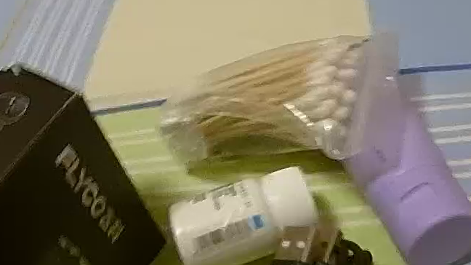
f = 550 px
Q1. Does the small white bottle near 228,226 measure less than 5 cm in width?
A1. yep

Q2. Identify the direction, left or right, in which the black box near 18,210 must move to be horizontally centred in the picture.
A2. right

Q3. Is the black box near 18,210 to the right of the purple tube near 405,177 or to the left of it, in the image?
A3. left

